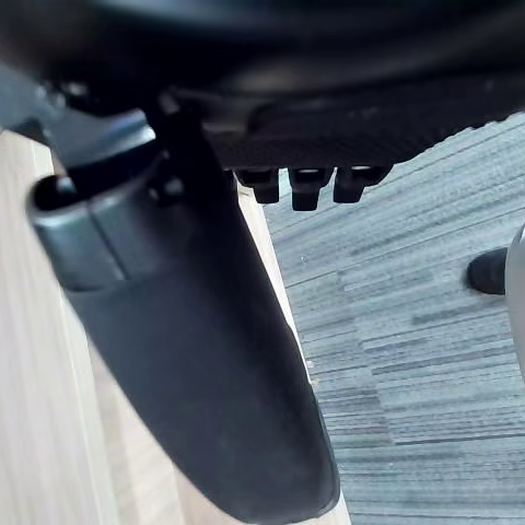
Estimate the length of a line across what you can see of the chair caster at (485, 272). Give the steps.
Real span ≈ 6.4 cm
Endpoints: (485, 293), (487, 251)
Span in pixels = √((487 - 485)² + (293 - 251)²) = 42 px
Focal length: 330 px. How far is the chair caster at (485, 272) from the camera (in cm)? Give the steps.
Distance from the camera = focal length × real span / span in pixels = 330 × 6.4 / 42 = 50.3 cm
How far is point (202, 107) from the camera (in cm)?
5.1
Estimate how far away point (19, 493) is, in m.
0.323
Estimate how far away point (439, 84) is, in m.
0.049
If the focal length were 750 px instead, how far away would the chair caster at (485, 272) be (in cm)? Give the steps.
Distance from the camera = focal length × real span / span in pixels = 750 × 6.4 / 42 = 114.3 cm
